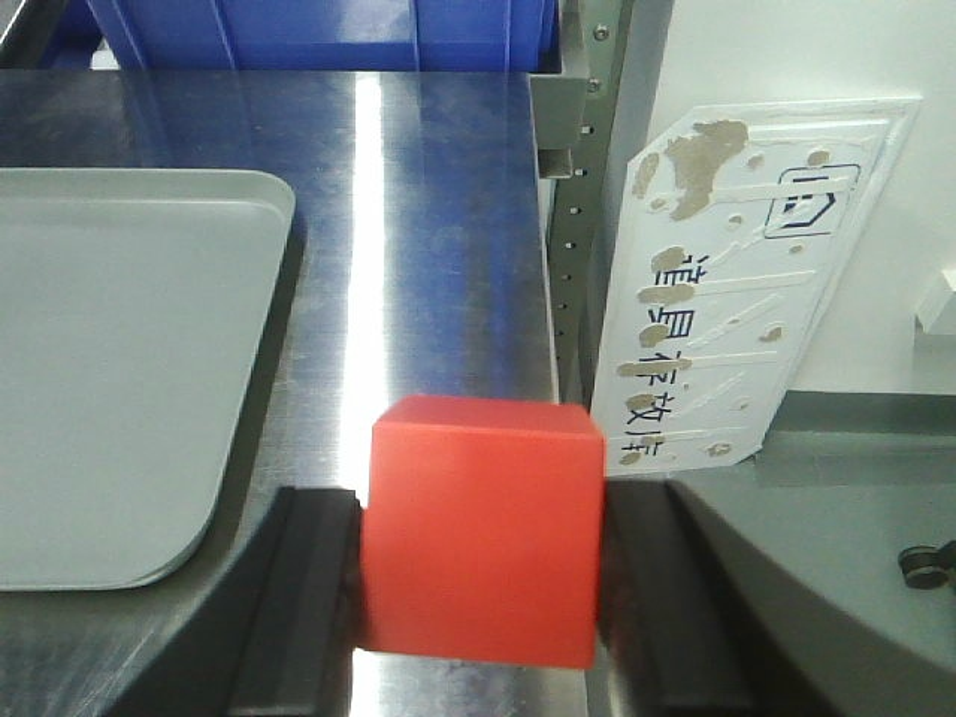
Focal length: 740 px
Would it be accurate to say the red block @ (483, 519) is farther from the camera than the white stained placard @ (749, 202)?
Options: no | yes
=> no
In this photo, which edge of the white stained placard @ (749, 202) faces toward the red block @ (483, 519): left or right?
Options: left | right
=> left
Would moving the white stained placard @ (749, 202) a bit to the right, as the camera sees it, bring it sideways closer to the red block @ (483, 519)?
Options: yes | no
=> no
